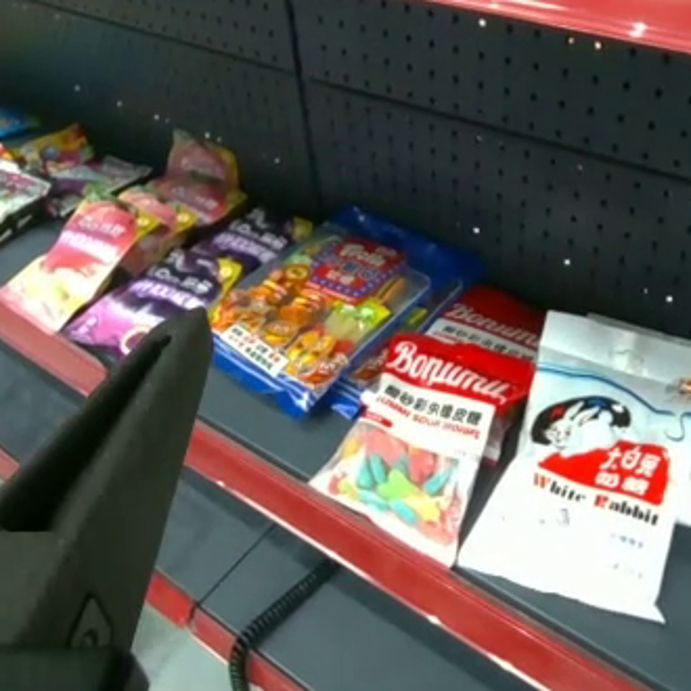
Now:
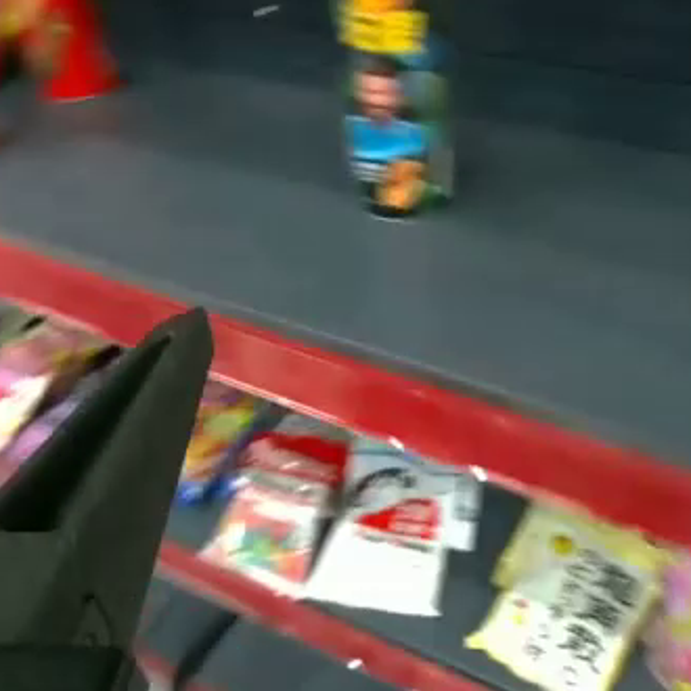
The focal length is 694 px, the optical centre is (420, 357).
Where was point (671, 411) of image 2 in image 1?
out of view
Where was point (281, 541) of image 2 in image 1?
[425, 480]
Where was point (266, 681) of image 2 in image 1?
[348, 676]
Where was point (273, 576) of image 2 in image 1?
[408, 529]
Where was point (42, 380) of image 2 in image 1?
[121, 251]
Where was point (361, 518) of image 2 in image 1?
[548, 461]
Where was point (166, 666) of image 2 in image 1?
[225, 635]
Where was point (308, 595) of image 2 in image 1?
[462, 564]
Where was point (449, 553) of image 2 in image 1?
[675, 530]
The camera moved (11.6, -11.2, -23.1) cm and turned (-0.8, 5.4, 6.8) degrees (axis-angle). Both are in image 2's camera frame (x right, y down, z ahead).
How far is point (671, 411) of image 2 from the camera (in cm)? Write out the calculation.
In image 1: out of view, so can't triangulate
Depth by eye ≈ 34.1 cm
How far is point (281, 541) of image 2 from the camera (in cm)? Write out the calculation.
In image 1: (425, 480)
Lens distortion: small
Without the rotation = (425, 480) rotated by (0.8, -5.4, -6.8) degrees = (374, 473)
Disparity in x = 374 - 281 = 93 px
Pixels from centre = 374 - 420 = -46 px
Depth = (focal length · move right - pixels from centre · move ahead) / disparity = (694 · 11.6 - (-46) · (-23.1)) / 93 = (8050.4 - 1062.6) / 93 = 6987.8 / 93 = 75.1 cm
